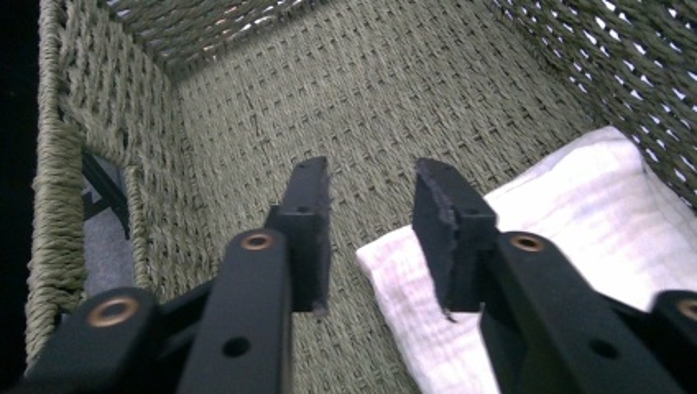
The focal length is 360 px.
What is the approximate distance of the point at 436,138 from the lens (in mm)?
227

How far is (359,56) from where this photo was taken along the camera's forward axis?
26.8cm

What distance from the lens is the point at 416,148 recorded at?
9.01 inches

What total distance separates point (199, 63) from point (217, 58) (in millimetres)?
17

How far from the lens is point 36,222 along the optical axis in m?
0.134

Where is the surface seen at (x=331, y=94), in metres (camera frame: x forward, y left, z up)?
(0.262, 0.013, 0.076)

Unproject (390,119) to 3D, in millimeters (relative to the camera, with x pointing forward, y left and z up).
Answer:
(242, -28, 53)

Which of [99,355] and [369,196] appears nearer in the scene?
[99,355]

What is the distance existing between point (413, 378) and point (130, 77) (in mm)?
257

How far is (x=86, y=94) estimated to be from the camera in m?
0.188

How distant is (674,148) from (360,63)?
0.191 metres

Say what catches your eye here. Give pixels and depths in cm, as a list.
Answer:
- folded white cloth (577, 238): 16.4 cm
- wall (107, 256): 102.6 cm

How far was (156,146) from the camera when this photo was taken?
234 mm

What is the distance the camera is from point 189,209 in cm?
24.0

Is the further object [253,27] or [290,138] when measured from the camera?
[253,27]

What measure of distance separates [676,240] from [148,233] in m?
0.252

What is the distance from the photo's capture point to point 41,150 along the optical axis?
14.8 centimetres

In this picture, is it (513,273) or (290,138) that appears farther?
(290,138)
